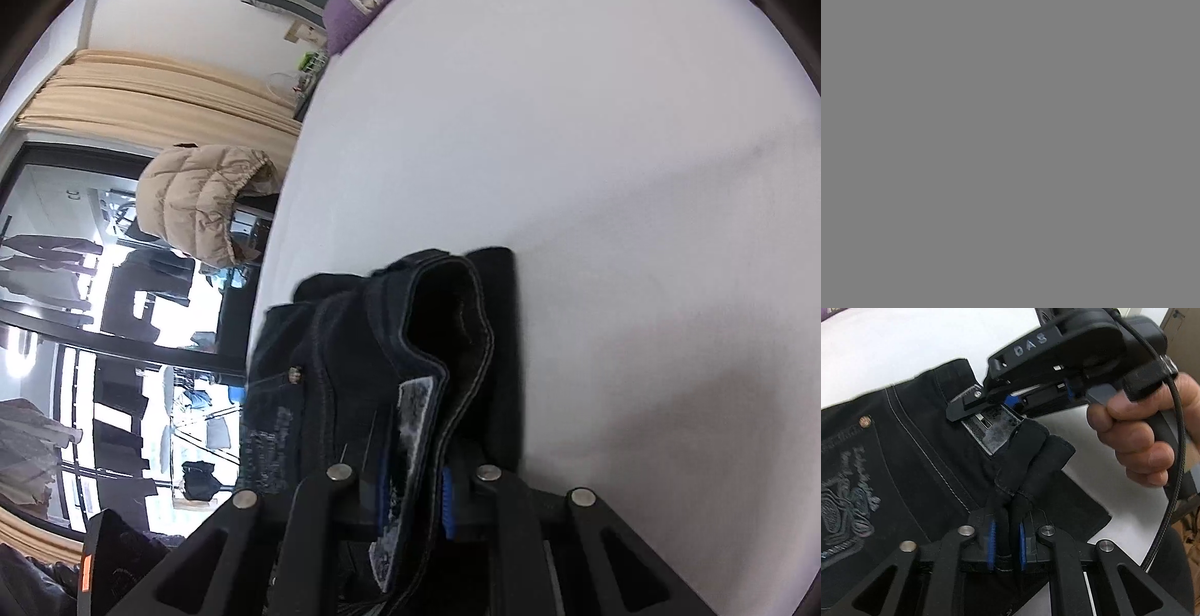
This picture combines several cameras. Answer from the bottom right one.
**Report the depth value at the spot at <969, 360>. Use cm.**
Roughly 31.7 cm.

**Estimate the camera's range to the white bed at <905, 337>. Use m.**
I'd say 0.340 m.

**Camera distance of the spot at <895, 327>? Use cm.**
I'd say 37.0 cm.

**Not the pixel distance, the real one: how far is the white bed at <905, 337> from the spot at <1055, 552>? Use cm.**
Somewhere around 50.6 cm.

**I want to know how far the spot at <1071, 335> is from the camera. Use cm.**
It's about 8.8 cm away.

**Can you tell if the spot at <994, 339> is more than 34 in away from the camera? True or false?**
False.

